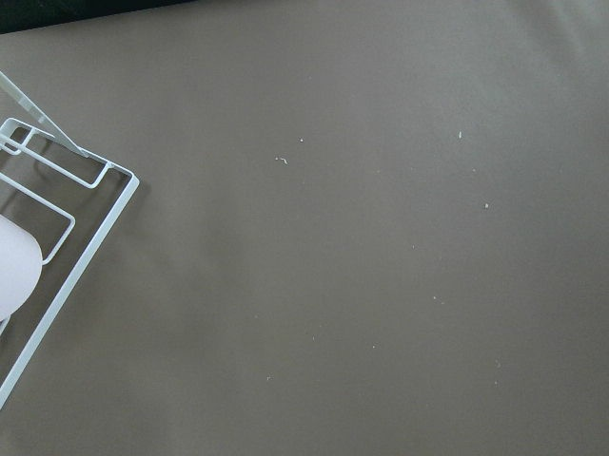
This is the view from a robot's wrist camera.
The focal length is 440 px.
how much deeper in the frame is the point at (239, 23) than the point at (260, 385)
About 99 mm.
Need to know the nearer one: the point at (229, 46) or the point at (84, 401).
The point at (84, 401).
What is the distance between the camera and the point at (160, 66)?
About 425 mm.
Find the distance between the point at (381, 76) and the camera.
About 428 mm.
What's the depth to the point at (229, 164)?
About 397 mm.
